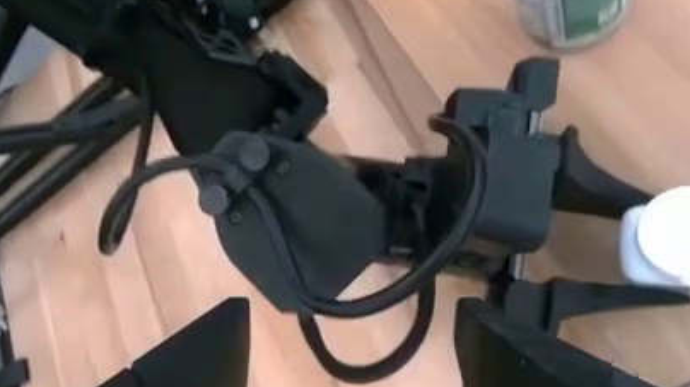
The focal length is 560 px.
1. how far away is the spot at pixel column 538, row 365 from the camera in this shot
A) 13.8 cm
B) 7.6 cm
B
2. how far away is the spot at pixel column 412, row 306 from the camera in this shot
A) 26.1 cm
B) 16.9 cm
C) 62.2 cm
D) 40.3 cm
D
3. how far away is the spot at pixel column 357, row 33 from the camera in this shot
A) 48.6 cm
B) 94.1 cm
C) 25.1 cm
A
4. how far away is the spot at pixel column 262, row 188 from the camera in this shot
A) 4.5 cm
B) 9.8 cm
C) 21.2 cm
C
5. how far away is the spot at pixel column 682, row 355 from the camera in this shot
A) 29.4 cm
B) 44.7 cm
A
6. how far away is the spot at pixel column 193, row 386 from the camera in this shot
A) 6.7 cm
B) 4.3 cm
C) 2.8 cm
A
